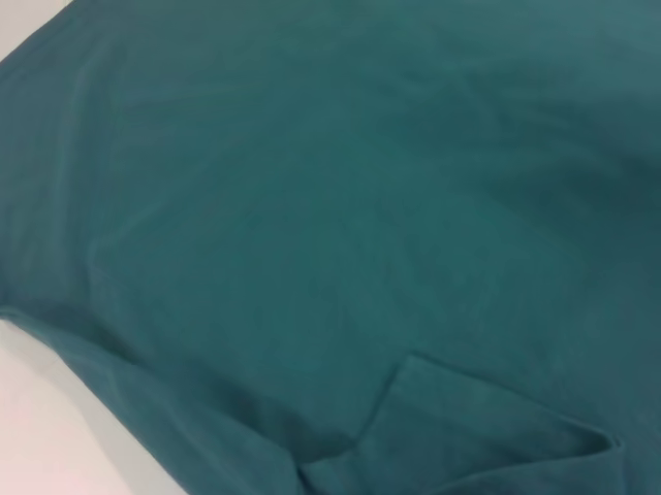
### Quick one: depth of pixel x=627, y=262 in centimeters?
25.9cm

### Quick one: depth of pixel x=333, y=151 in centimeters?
34.2cm

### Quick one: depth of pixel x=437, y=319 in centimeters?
27.1cm

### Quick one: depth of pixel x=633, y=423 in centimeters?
22.7cm

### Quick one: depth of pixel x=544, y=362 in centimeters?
24.7cm

